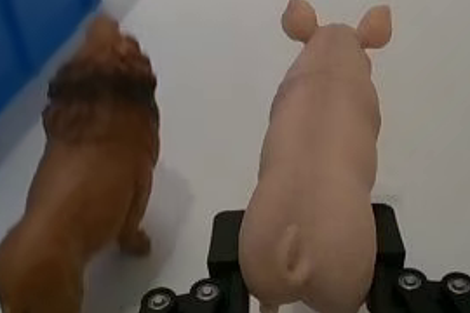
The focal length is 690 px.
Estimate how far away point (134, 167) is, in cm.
19.3
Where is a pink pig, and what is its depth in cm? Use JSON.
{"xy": [322, 143], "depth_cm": 16.0}
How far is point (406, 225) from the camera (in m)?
0.238
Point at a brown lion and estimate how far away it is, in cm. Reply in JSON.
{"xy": [87, 186], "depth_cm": 18.2}
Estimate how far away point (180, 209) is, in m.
0.240
